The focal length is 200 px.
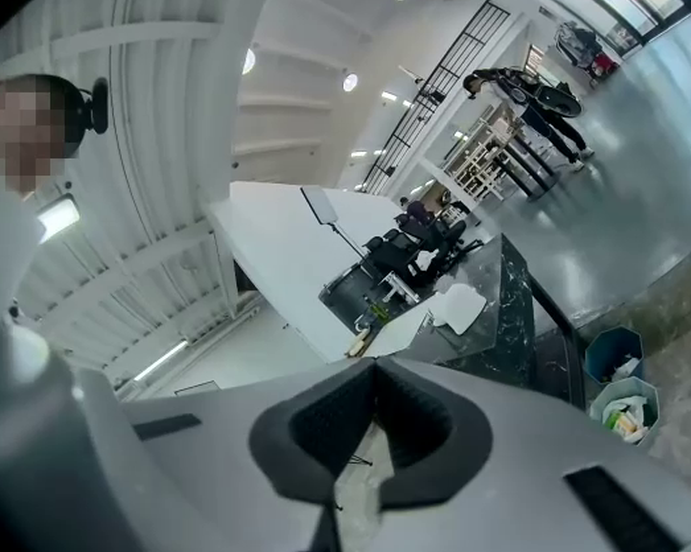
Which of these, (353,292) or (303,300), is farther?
(353,292)

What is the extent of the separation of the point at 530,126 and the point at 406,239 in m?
2.562

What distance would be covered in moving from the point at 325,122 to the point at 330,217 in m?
7.182

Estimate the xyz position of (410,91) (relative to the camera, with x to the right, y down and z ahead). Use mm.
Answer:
(1939, -6021, 4736)

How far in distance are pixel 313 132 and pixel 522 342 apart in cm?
877.6

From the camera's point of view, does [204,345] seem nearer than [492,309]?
No

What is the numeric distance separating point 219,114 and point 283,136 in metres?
6.213

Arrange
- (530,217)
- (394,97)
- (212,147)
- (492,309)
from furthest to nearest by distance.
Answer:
1. (394,97)
2. (530,217)
3. (212,147)
4. (492,309)

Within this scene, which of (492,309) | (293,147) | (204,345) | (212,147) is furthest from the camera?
(293,147)

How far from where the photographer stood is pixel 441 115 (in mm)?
4309

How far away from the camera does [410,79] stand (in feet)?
14.578

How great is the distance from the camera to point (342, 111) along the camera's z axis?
6056 millimetres

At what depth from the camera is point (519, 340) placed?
304 mm

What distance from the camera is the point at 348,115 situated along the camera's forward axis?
238.95 inches

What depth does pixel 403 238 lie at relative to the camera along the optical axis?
11.365 feet

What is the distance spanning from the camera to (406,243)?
11.197 ft

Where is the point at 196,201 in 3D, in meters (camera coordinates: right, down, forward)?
(-1.745, -0.815, 1.972)

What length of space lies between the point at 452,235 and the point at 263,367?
485.9cm

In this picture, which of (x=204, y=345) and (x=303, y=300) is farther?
(x=204, y=345)

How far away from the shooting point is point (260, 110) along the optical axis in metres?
4.669

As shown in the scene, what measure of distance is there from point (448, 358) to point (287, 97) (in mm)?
7440

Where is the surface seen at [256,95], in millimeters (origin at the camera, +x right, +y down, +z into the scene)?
(-2650, -4900, 4150)

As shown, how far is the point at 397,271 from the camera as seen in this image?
7.503 ft
